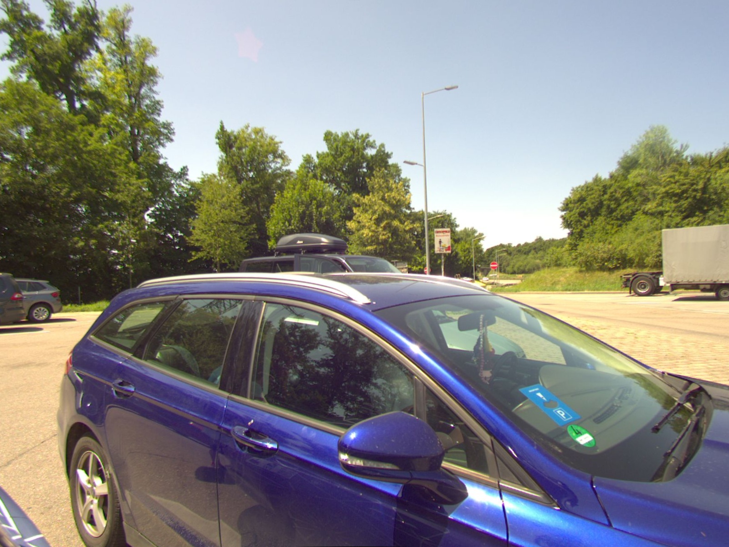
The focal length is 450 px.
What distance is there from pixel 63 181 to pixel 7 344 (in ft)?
69.1

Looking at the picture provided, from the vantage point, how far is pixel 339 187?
72.2 m

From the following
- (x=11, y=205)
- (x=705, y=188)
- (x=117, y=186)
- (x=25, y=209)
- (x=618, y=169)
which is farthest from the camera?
(x=618, y=169)

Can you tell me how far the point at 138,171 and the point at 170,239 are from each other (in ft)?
26.1

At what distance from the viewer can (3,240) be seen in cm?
2424

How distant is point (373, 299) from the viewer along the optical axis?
2561 mm

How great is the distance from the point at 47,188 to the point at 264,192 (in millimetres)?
26953

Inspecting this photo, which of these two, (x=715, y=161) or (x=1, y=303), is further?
(x=715, y=161)

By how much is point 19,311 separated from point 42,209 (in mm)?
16354

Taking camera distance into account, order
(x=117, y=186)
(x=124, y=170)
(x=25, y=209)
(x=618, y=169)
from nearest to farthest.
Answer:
(x=25, y=209) < (x=117, y=186) < (x=124, y=170) < (x=618, y=169)

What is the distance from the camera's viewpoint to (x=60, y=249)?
24.3 m

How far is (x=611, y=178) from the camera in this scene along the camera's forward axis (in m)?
49.6

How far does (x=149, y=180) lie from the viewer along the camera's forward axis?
35157 mm

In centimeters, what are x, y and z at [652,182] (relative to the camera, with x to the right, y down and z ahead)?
(2840, -877, 4535)

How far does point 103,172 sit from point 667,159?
1818 inches

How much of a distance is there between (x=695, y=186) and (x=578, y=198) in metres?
12.5

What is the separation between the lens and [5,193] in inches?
1036

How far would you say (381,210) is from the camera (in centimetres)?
2387

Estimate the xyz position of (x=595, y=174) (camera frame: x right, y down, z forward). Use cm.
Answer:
(2441, -1017, 4839)

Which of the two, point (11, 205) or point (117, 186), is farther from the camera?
point (117, 186)

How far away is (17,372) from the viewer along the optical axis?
7.27 m

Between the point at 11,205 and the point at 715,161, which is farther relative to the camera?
the point at 715,161

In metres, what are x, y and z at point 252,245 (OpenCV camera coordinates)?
(-11.31, -2.73, 45.80)
